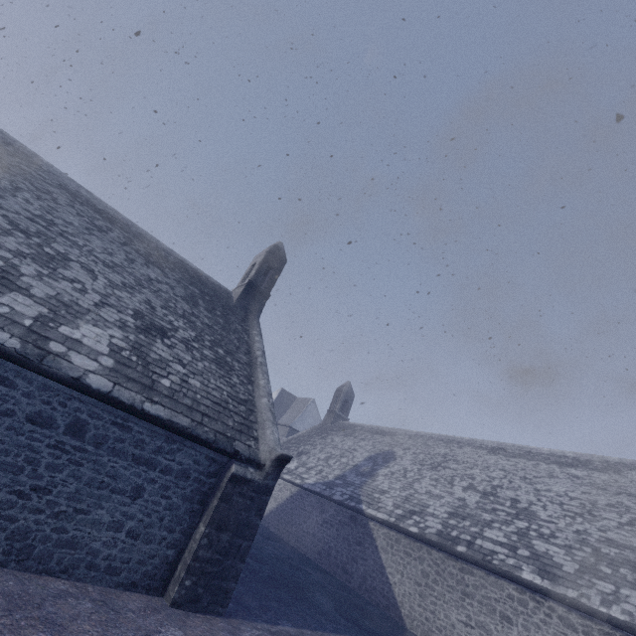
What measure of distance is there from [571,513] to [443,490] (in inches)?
192

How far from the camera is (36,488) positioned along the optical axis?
17.8 feet

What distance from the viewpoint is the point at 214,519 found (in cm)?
673

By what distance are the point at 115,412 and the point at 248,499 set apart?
342 cm

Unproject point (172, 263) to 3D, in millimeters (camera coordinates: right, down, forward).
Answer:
(-5841, -2173, 12758)

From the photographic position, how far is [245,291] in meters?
14.6

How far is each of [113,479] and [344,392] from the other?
2588cm

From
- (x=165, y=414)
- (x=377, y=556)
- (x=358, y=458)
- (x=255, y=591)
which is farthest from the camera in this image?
(x=358, y=458)

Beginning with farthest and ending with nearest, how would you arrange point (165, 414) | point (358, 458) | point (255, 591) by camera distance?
point (358, 458)
point (255, 591)
point (165, 414)

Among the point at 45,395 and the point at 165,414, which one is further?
the point at 165,414

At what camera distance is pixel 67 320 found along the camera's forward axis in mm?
6746

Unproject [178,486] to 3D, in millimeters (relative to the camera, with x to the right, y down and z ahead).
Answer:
(-2953, 3563, 6727)

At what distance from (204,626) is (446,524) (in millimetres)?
10505

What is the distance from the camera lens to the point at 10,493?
5234 mm

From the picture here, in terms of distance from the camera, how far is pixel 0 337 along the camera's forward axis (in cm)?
542

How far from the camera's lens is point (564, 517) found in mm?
11977

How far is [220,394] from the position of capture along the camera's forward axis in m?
8.62

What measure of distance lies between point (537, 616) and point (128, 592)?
11009 mm

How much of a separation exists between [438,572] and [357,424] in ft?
52.7

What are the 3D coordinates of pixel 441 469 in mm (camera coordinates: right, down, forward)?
(6717, 8228, 17266)

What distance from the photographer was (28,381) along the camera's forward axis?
559cm

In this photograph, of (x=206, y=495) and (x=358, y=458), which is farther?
(x=358, y=458)

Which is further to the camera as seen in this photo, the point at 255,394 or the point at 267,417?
the point at 255,394
